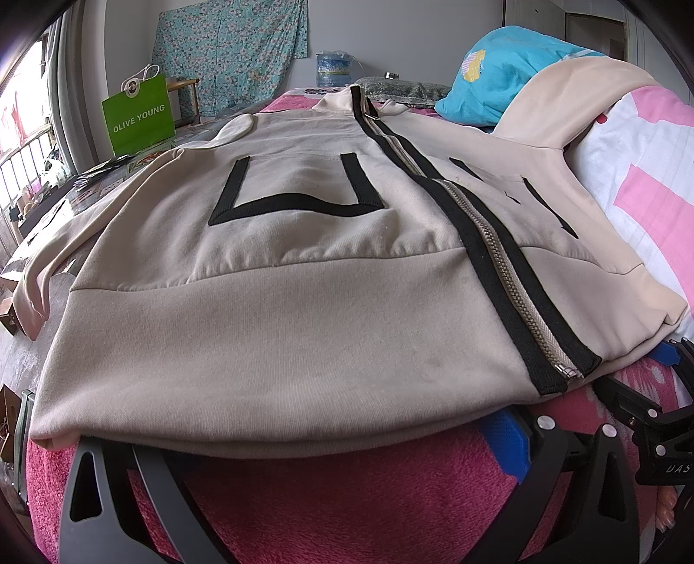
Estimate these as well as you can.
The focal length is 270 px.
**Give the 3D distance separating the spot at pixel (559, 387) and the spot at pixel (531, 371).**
12 millimeters.

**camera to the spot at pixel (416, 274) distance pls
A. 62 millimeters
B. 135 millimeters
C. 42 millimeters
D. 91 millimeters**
D.

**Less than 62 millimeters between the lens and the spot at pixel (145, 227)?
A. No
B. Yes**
A.

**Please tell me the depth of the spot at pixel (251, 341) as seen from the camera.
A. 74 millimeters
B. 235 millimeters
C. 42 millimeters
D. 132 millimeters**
A.

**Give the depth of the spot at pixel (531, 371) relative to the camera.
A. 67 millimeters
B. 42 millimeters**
A.

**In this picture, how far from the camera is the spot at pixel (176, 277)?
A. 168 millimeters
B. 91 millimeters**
B.

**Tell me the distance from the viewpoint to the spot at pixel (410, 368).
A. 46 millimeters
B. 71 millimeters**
B.

